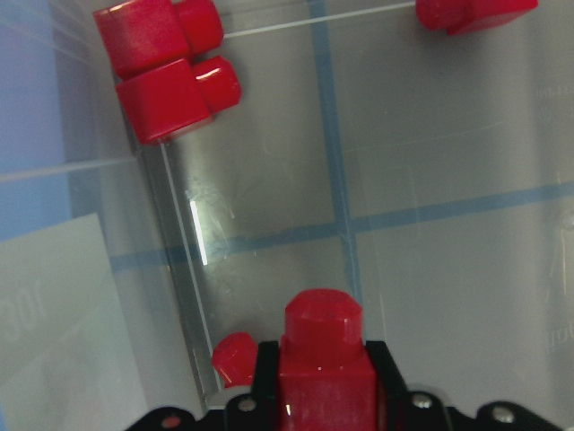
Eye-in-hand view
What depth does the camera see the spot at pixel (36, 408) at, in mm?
121 millimeters
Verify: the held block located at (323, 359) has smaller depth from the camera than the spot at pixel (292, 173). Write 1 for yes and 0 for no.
1
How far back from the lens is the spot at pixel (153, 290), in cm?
23.3 centimeters
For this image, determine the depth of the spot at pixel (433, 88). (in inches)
10.0 inches
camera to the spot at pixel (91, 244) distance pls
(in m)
0.175 meters
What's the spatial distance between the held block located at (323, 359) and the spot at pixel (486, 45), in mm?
221 millimeters
